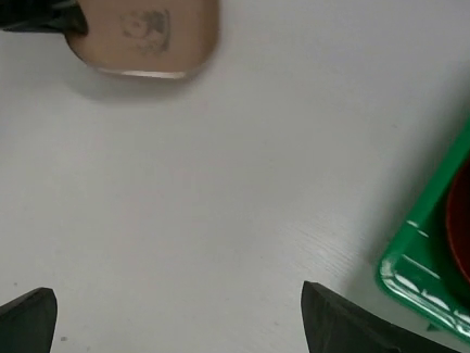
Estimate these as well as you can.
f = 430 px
Horizontally, the tan-brown plate at (153,25) is offset from the gripper to the left.
The Euclidean distance from the gripper fingertips to the red plate at (467,237) is 11in.
To be level with the tan-brown plate at (153,25), the gripper must still advance 14in.
